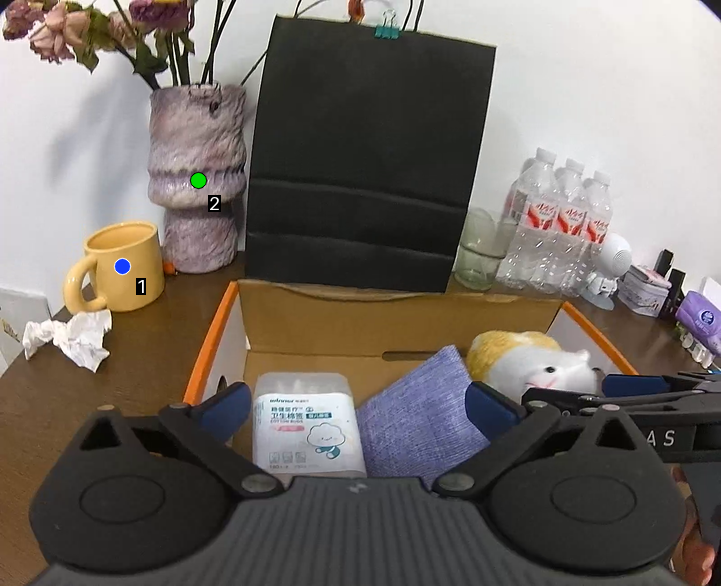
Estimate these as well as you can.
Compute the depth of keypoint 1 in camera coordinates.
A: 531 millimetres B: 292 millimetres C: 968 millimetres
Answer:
B: 292 millimetres
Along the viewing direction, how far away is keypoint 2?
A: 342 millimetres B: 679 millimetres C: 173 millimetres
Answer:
A: 342 millimetres
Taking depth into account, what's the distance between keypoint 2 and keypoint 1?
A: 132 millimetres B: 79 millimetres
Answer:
A: 132 millimetres
